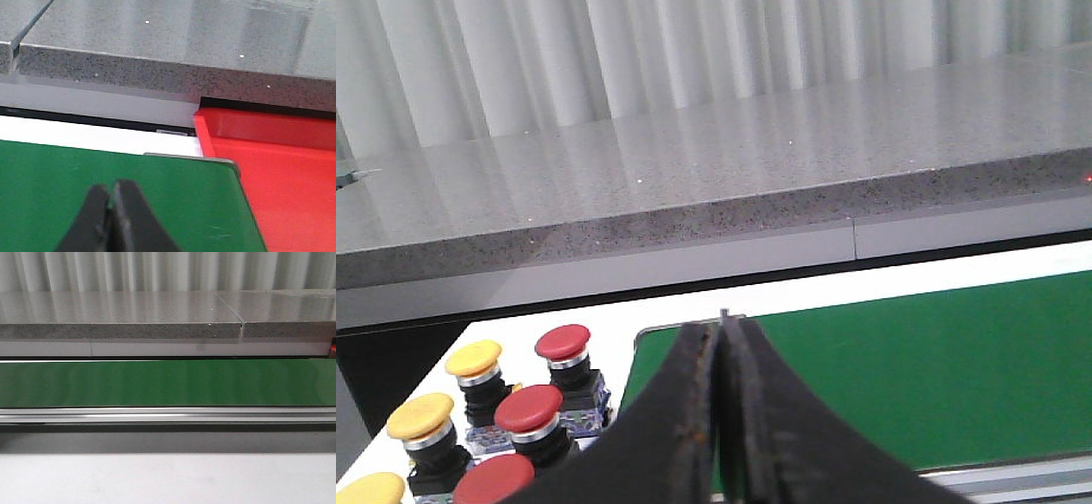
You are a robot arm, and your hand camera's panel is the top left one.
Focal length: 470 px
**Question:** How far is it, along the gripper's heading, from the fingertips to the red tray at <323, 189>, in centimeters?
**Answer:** about 32.2 centimeters

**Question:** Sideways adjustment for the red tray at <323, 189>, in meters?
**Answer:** 0.214 meters right

